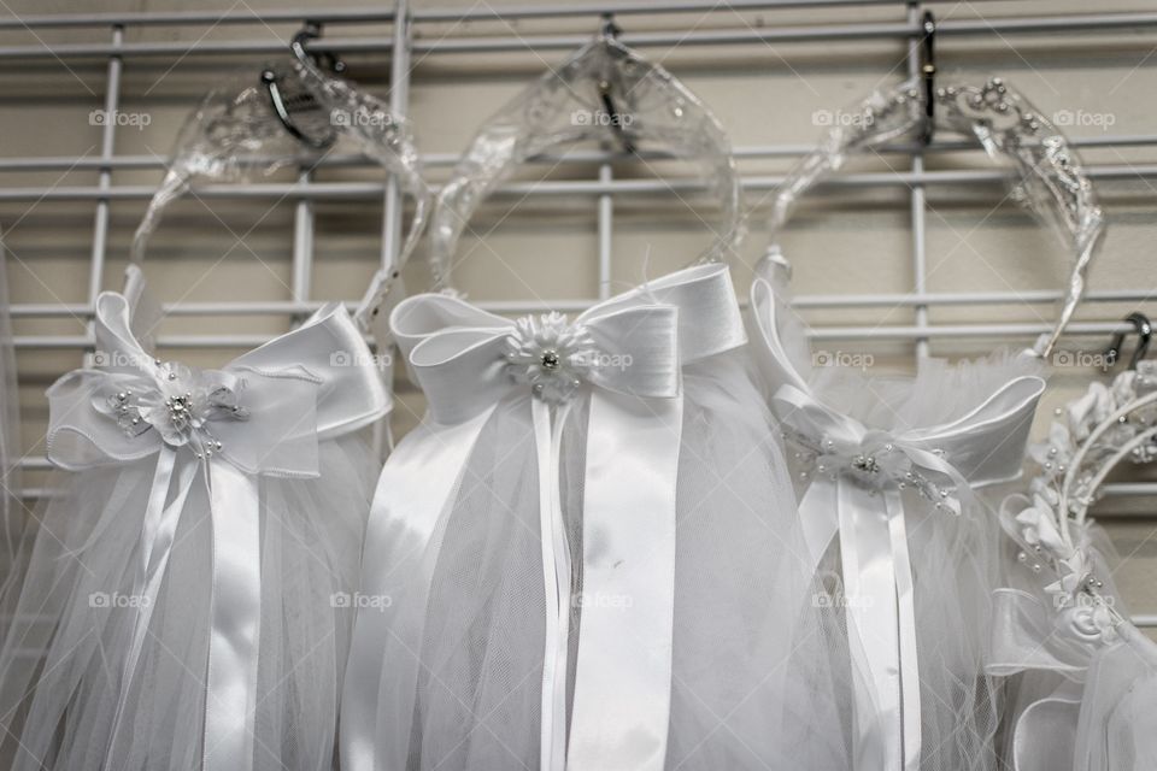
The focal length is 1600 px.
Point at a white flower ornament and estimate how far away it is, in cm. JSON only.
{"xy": [174, 405], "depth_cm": 70.2}
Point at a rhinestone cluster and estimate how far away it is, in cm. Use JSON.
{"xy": [865, 465], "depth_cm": 70.1}
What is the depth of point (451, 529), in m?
0.696
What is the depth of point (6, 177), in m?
0.847
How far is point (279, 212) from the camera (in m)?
0.838
